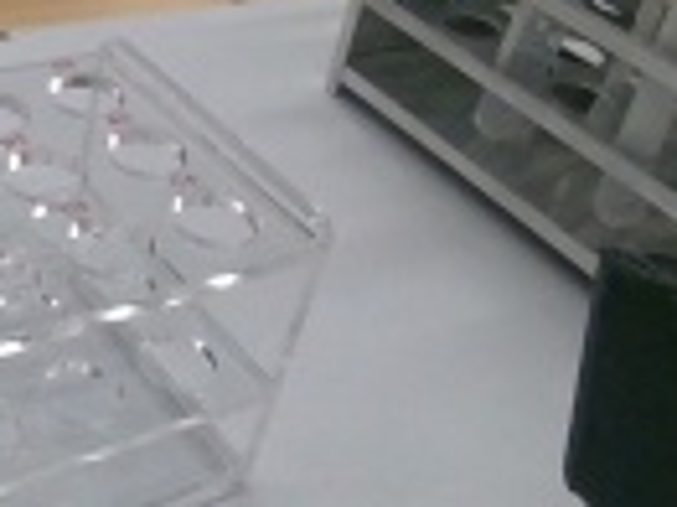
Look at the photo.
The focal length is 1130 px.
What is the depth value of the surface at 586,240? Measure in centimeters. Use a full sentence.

The estimated depth of the surface at 586,240 from the camera is 35.3 centimeters.

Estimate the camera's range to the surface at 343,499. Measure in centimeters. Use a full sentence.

The camera is separated from the surface at 343,499 by 26.5 centimeters.

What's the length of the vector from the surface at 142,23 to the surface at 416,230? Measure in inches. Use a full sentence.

The segment joining the surface at 142,23 and the surface at 416,230 has a length of 5.7 inches.

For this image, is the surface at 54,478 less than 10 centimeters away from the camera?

no

